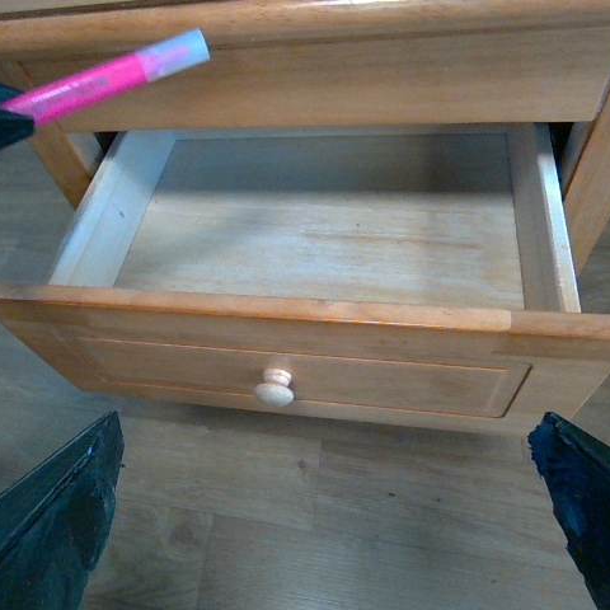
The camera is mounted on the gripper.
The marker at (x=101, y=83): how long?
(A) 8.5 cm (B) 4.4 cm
(A)
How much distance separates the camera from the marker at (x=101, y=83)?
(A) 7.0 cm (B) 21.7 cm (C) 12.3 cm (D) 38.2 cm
(B)
